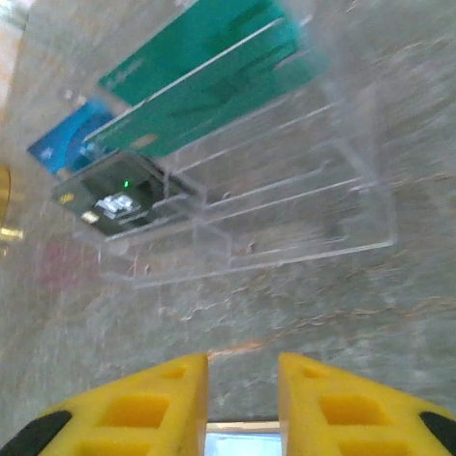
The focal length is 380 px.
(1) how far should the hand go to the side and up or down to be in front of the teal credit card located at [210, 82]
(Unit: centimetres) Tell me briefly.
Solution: That's 1.3 centimeters to the left and 6.0 centimeters up.
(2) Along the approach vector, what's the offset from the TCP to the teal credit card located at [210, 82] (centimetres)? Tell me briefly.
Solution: Estimated 8.2 centimeters.
